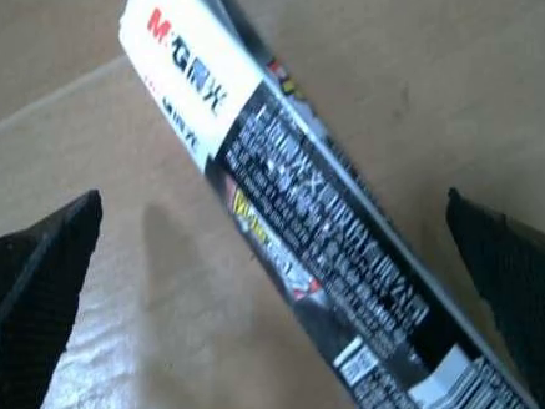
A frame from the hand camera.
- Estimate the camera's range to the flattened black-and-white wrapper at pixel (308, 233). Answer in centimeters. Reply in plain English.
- The range from the camera to the flattened black-and-white wrapper at pixel (308, 233) is 10.8 cm.
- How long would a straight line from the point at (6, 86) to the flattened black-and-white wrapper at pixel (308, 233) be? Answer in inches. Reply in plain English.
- The segment joining the point at (6, 86) and the flattened black-and-white wrapper at pixel (308, 233) has a length of 4.9 in.
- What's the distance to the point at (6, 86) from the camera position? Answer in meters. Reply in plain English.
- The distance from the camera to the point at (6, 86) is 0.143 m.
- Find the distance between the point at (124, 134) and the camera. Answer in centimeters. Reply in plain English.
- The point at (124, 134) sits 14.4 cm from the camera.
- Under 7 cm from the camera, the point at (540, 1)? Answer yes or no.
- No.
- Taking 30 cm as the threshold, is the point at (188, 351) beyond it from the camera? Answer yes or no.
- No.
